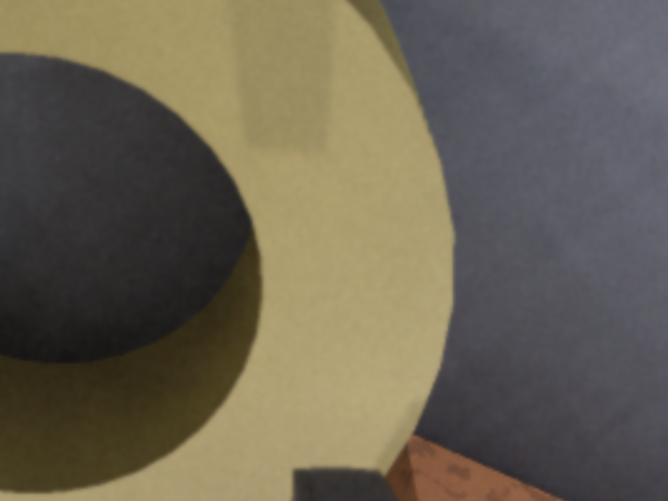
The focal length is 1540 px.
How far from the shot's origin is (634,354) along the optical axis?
0.126 m

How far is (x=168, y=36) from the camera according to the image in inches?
3.67

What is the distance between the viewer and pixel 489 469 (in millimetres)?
128

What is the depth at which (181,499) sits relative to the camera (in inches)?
4.21

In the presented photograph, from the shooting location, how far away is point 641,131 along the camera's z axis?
0.388 ft

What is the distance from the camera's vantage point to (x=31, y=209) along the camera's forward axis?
118 mm

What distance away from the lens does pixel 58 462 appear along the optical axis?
11.0cm
